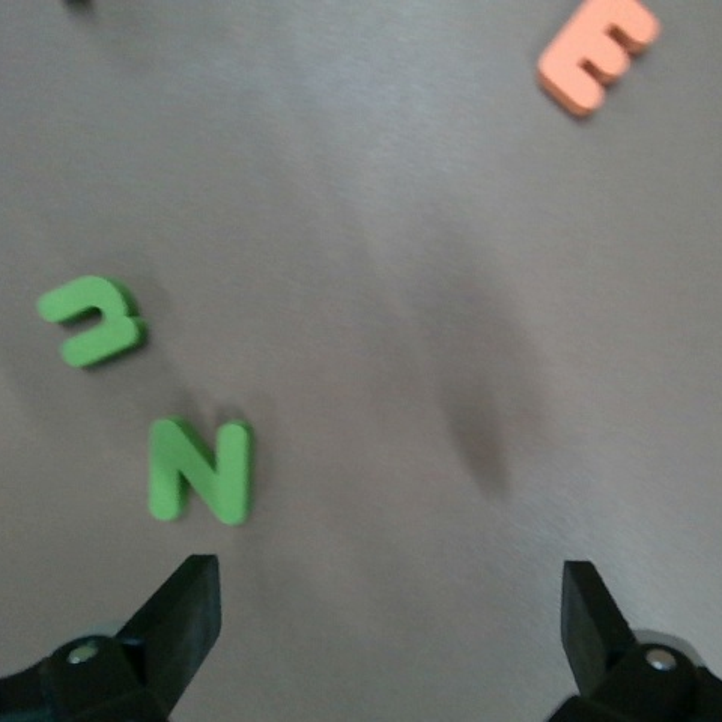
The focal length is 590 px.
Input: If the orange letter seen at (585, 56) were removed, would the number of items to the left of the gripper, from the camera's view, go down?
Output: no
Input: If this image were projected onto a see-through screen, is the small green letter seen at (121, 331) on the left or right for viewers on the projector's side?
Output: left
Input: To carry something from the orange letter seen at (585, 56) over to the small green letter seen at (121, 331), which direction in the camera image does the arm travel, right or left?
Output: left
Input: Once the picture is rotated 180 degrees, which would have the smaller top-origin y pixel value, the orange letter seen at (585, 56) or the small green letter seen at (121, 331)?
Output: the small green letter
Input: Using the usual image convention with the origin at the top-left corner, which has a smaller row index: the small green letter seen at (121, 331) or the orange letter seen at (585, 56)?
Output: the orange letter
